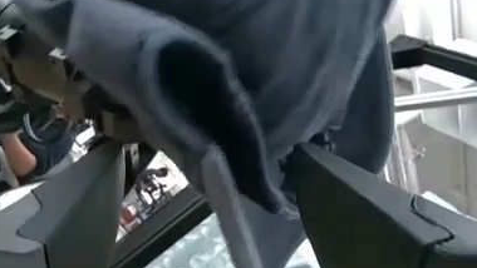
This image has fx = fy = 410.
the hanging cap near (278,78) depth (from camera):
118 millimetres
fingers-to-hanging cap near (278,78) vertical offset, gripper frame:
Up by 19 millimetres
left or right from the gripper to the hanging cap near (278,78):
Right
